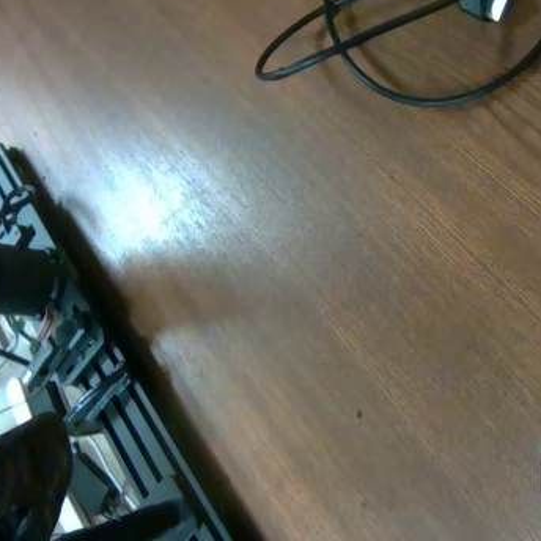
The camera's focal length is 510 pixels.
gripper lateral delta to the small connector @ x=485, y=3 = Right: 112mm
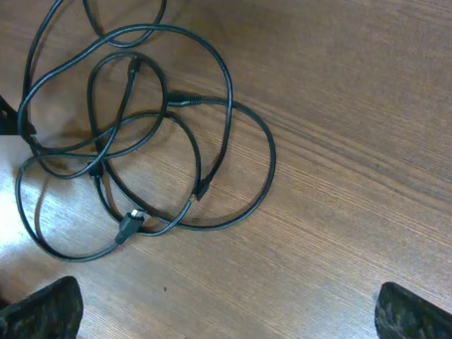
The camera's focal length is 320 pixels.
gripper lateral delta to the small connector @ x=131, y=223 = Left: 116mm
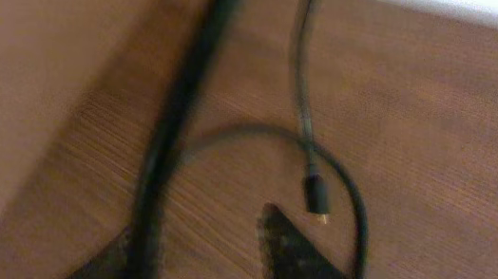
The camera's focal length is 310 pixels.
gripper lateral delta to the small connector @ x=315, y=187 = Right: 71mm
